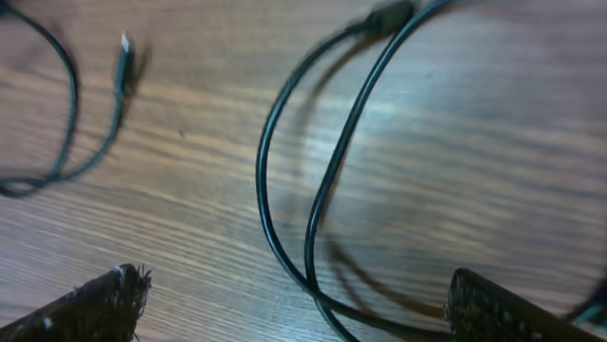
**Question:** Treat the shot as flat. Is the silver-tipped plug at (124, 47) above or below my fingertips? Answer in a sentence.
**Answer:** In the shot, the silver-tipped plug at (124, 47) is above the fingertips.

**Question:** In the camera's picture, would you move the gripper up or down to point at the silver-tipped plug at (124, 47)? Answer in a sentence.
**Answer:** Move the hand up.

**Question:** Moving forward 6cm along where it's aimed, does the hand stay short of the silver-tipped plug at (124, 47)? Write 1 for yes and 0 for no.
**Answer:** 1

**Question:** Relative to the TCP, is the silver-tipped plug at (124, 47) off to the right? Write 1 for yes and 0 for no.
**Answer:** 0

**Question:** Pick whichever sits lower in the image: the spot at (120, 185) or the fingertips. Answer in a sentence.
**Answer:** In the image, the fingertips appear lower than the spot at (120, 185).

